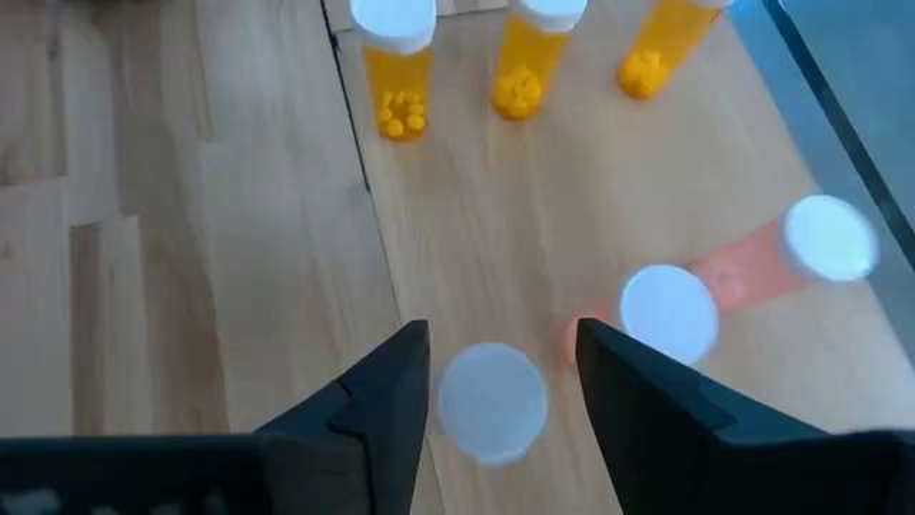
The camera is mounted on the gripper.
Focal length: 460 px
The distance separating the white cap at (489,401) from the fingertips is 15 mm.
